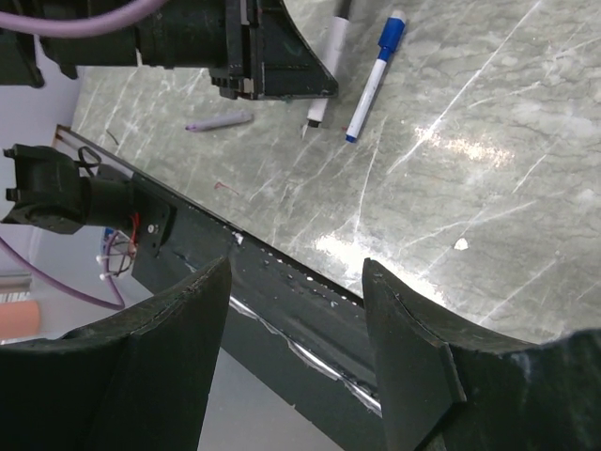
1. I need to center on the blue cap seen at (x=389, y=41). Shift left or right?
Right
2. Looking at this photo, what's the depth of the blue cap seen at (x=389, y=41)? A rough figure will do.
About 30 centimetres
